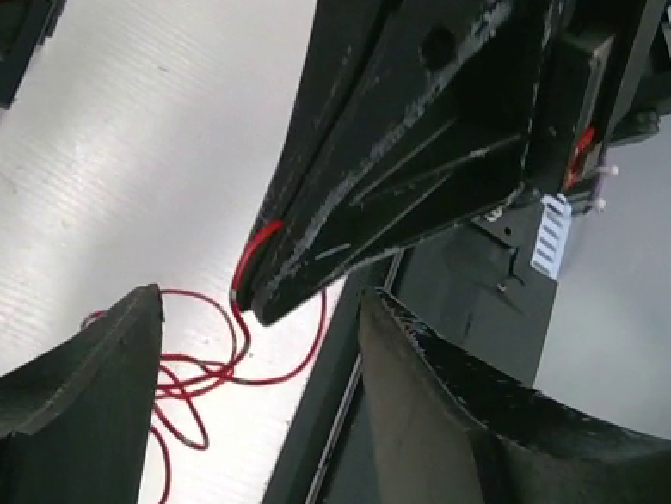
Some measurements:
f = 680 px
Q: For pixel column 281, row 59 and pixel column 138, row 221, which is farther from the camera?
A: Pixel column 281, row 59.
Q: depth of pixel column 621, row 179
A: About 60 cm.
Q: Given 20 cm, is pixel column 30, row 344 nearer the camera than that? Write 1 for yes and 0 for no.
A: 0
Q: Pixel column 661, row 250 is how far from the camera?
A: About 61 cm.
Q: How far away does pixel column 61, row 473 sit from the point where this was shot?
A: About 8 cm.
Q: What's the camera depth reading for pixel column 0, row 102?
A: About 33 cm.
